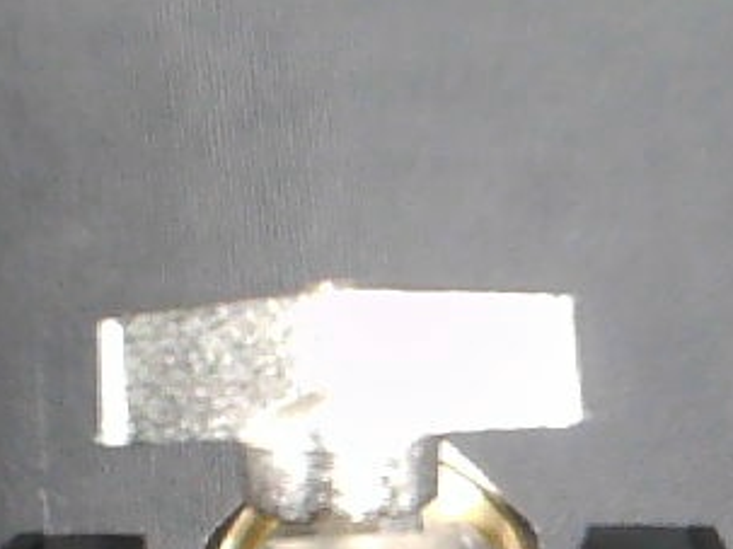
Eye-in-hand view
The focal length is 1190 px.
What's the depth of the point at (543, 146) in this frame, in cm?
41.0 cm
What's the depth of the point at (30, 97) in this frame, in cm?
40.7 cm
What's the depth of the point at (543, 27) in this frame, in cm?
42.0 cm
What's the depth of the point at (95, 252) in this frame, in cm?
39.5 cm
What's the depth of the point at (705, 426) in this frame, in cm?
38.9 cm
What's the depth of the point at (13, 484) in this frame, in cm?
37.7 cm
